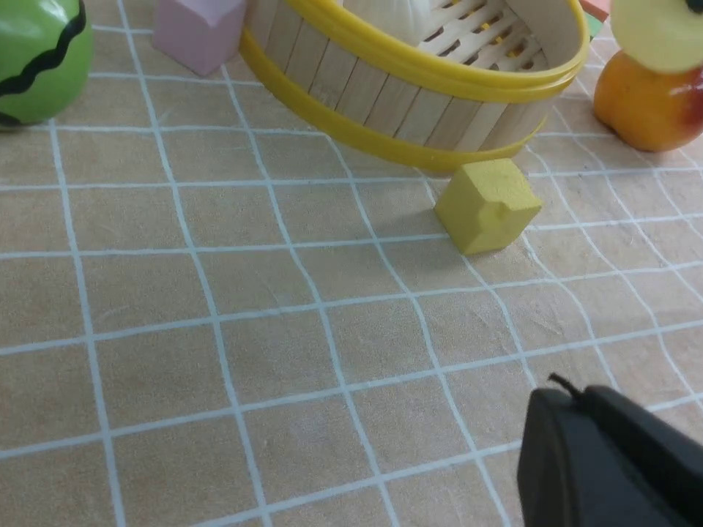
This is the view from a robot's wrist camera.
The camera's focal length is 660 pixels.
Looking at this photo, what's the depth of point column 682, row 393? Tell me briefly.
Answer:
Depth: 35.1 centimetres.
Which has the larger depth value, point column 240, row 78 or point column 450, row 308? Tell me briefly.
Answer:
I'd go with point column 240, row 78.
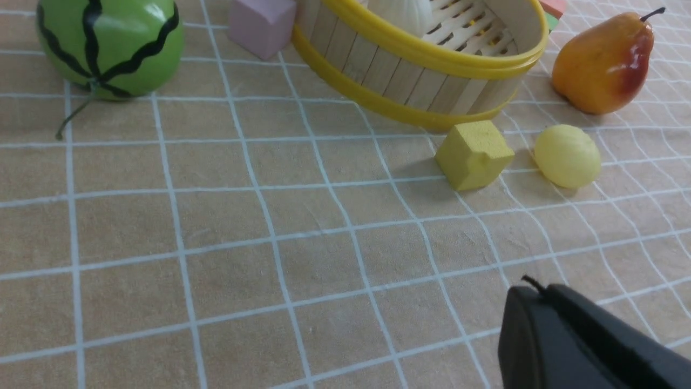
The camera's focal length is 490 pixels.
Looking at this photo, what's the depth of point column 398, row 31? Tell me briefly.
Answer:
Depth: 33.0 centimetres.
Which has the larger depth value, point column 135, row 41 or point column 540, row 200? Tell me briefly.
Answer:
I'd go with point column 540, row 200.
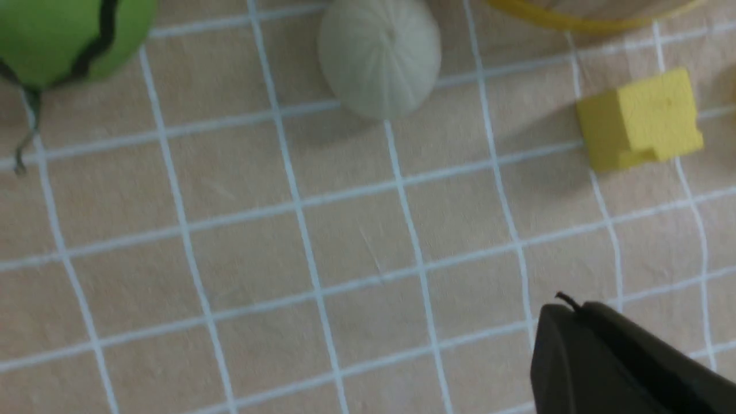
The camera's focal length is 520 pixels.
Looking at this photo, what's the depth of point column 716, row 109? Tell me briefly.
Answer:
Depth: 26.7 centimetres.
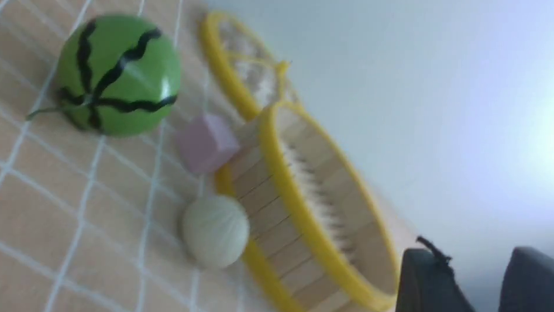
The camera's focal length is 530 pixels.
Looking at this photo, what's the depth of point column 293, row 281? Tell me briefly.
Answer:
Depth: 42.1 centimetres.
